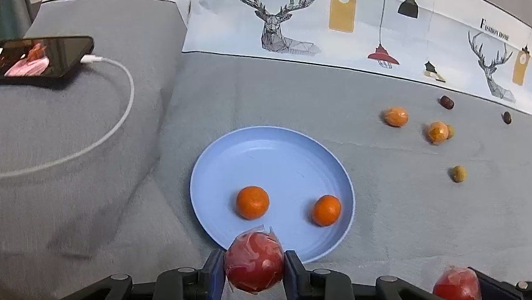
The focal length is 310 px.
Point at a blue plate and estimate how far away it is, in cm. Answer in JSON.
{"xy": [285, 151], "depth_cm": 41.5}
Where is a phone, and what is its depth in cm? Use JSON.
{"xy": [31, 61], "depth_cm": 23.8}
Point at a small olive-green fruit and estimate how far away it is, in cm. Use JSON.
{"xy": [450, 131], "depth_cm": 47.6}
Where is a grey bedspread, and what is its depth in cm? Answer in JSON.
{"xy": [408, 205], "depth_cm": 39.4}
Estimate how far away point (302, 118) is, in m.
0.472
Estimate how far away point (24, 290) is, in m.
0.166
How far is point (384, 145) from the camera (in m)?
0.458
